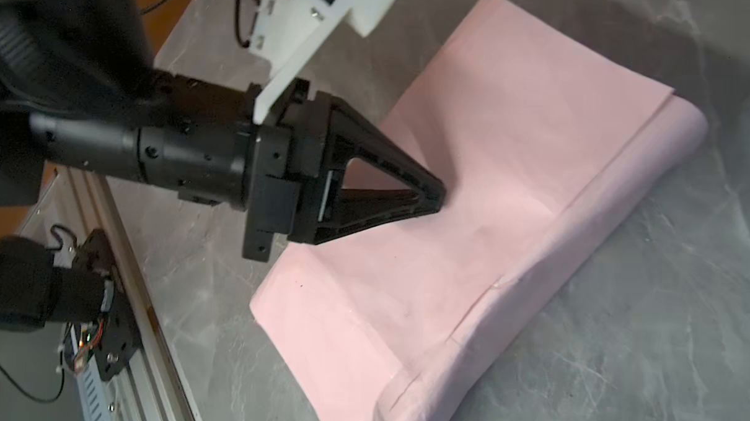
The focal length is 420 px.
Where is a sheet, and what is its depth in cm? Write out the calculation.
Pixel: (530, 165)
Edge pixels: (307, 397), (602, 56)
Span in pixels = √((602 − 307)² + (397 − 56)²) = 451 px
Real span ≈ 25.7 cm
Depth = focal length × real span ÷ span in pixels = 420 × 25.7 ÷ 451 = 23.9 cm
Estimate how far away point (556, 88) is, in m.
0.227
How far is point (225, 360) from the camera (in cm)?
41.0
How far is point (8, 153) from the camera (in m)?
0.184
